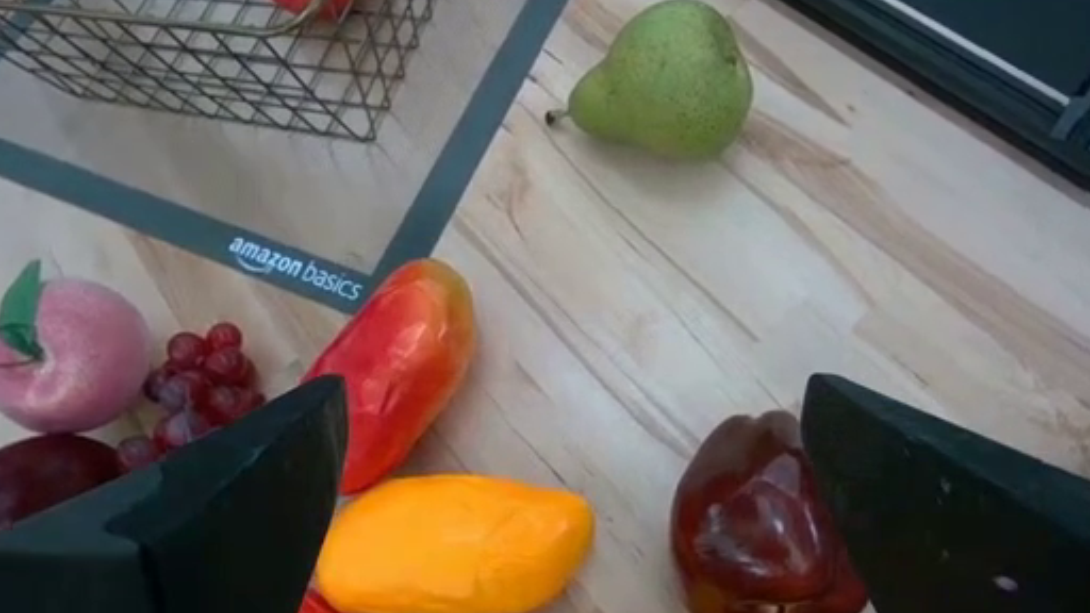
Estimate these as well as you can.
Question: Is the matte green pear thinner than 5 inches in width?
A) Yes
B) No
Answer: A) Yes

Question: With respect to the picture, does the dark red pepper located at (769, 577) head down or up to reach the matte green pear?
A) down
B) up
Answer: B) up

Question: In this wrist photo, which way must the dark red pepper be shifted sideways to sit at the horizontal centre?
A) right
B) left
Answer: B) left

